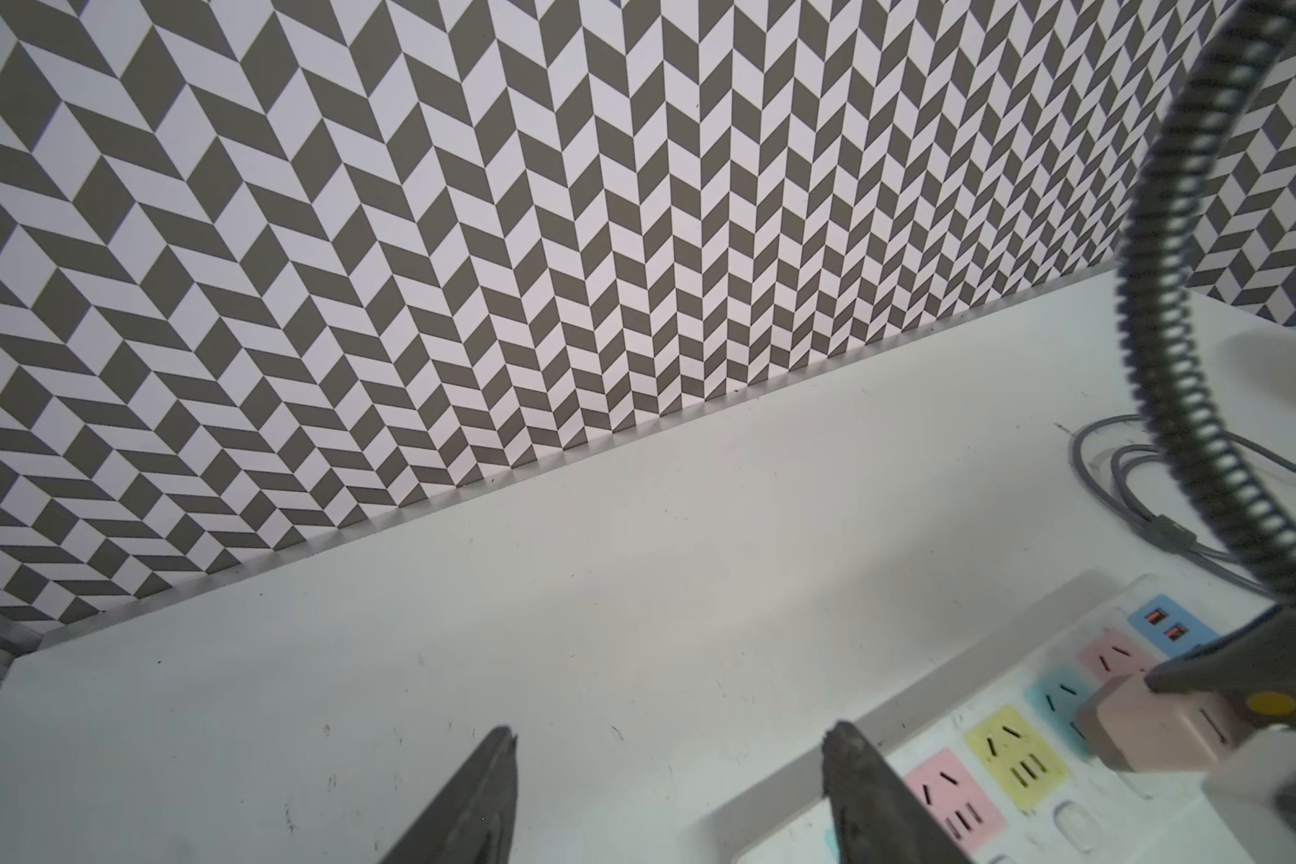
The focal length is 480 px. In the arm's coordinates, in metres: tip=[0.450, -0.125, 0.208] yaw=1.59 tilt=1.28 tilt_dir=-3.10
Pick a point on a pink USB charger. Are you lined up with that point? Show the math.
Pink USB charger: pixel (1149, 726)
Spot straight below the gripper: below the picture
Gap right in the picture ≈ 0.198 m
Gap up in the picture ≈ 0.040 m
Picture right, in the arm's axes = (cos(yaw), sin(yaw)) = (cos(1.59), sin(1.59)) = (-0.019, 1.000)
Picture up, in the arm's axes = (-sin(yaw), cos(yaw)) = (-1.000, -0.019)
Move = gap right * picture right + gap up * picture up = 0.198 * (-0.019, 1.000) + 0.040 * (-1.000, -0.019) = (-0.044, 0.197) m
New position = tip + move = (0.450, -0.125) + (-0.044, 0.197) = (0.406, 0.072) m
Length of the move = sqrt((-0.044)^2 + 0.197^2) = 0.202 m
Lined up (within 0.02 m)? 0.202 >= 0.02, so no
